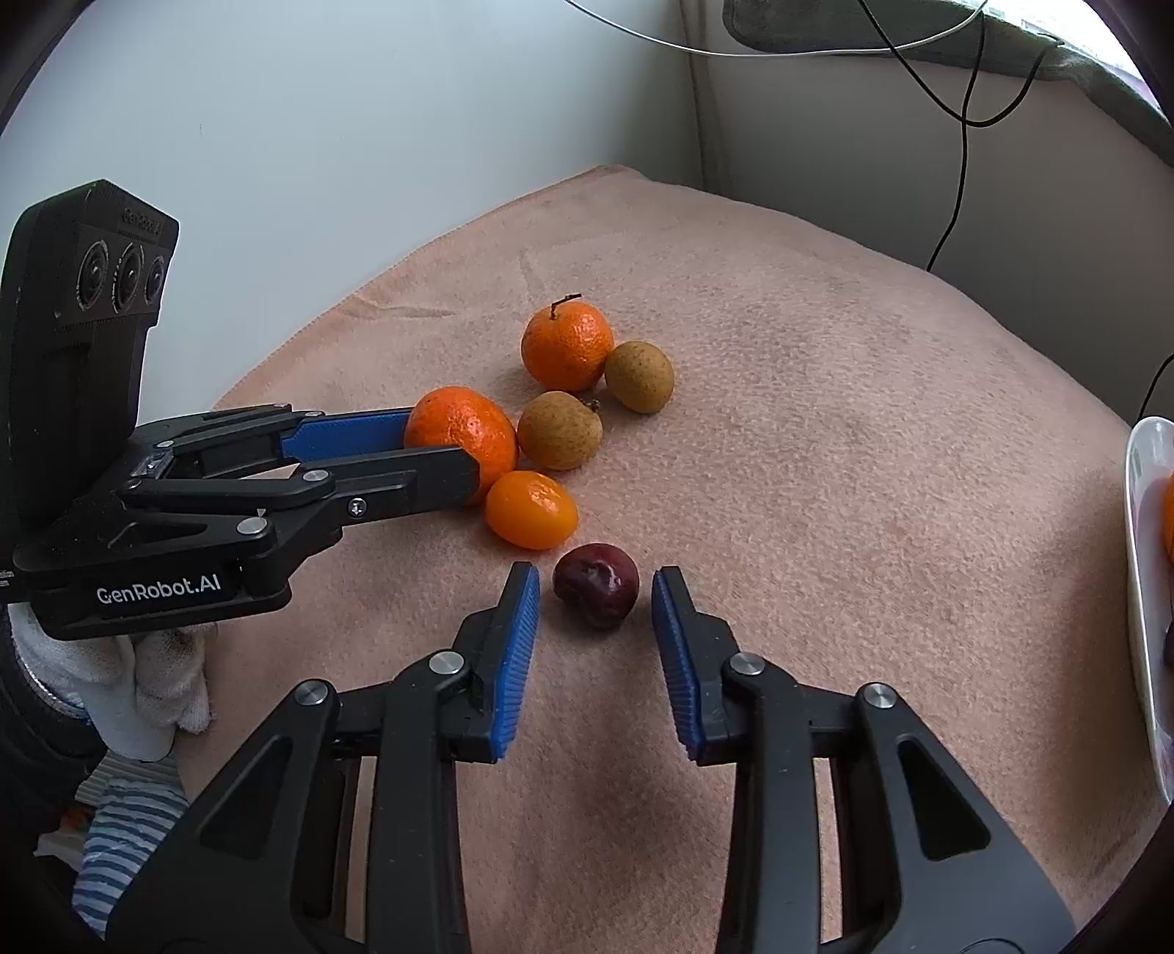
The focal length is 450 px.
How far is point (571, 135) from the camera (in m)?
0.29
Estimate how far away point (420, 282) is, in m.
0.26
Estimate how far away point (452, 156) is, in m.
0.25
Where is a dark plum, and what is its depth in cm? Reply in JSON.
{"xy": [596, 584], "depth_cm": 11.4}
